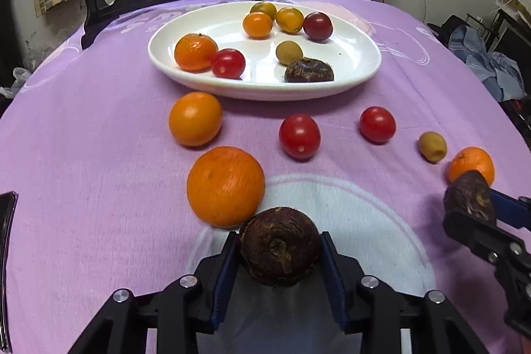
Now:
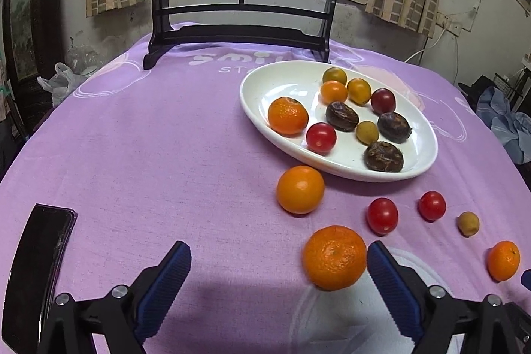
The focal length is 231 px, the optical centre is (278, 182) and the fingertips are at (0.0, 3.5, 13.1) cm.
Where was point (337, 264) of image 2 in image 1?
[215, 189]
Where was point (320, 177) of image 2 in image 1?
[215, 101]
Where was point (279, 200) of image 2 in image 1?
[173, 134]
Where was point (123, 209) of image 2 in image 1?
[47, 178]
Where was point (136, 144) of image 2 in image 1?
[63, 118]
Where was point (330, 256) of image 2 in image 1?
[206, 181]
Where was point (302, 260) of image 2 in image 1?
[188, 193]
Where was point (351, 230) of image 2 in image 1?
[235, 149]
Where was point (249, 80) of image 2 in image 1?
[165, 29]
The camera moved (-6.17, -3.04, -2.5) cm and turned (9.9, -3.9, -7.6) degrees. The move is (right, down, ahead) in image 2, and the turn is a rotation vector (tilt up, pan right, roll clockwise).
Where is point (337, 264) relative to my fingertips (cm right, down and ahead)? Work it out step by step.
Match in image 1: (215, 189)
Lens distortion: small
With the camera's turn undone = (215, 189) rotated by (-9.9, 3.9, 7.6) degrees = (228, 222)
Disparity in x = 228 − 337 = -109 px
Pixels from centre = 228 − 278 = -50 px
Depth = (focal length × move right − pixels from centre × move ahead) / disparity = (231 × (-6.17) − (-50) × (-2.5)) / (-109) = (-1425.27 − 125) / (-109) = -1550.27 / (-109) = 14.2 cm
Right of the camera ≈ 3.9 cm
Down from the camera ≈ 5.5 cm
Offset = (right, down, depth) − fingertips = (3.9, 5.5, 14.2) − (0.0, 3.5, 13.1) = (3.9, 2.0, 1.1) cm
Would the fingertips close on that exact spot? no
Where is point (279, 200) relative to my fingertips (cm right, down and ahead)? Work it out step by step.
Match in image 1: (173, 134)
Lens distortion: too large to triangulate
Depth by eye ≈ 17.9 cm
Right of the camera = (x − centre x) × depth / focal length = (279 − 278) × 17.9 / 231 = 0.1 cm
Down from the camera = (y − centre y) × depth / focal length = (200 − 182) × 17.9 / 231 = 1.4 cm
Offset = (right, down, depth) − fingertips = (0.1, 1.4, 17.9) − (0.0, 3.5, 13.1) = (0.1, -2.1, 4.8) cm
Would the fingertips close on that exact spot? no
